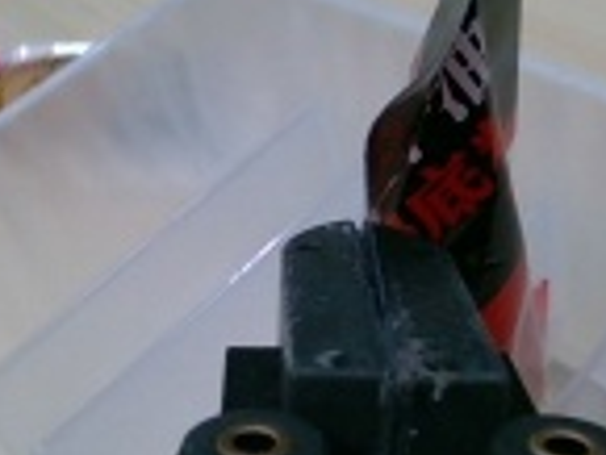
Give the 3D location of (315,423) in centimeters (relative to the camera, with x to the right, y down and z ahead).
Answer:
(0.1, 1.7, 7.8)

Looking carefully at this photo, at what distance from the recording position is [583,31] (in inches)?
14.25

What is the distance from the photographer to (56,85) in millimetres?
245

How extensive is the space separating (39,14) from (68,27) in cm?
2.3

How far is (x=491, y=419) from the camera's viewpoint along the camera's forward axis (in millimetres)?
77

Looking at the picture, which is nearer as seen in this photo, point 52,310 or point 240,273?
point 52,310

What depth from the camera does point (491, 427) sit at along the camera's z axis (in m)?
0.077

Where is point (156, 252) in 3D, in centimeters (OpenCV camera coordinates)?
(-4.5, 0.8, 27.8)

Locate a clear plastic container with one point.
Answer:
(94, 273)

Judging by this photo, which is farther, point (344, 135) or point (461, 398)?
point (344, 135)

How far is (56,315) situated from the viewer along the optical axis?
26.0cm

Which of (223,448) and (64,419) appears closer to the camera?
(223,448)

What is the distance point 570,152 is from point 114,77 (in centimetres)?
12.9

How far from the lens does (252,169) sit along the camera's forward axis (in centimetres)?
28.2

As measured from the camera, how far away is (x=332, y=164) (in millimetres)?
291

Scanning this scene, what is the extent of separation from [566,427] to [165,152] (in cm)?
21.9

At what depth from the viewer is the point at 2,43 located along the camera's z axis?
0.425 meters

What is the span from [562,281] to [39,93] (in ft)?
0.483
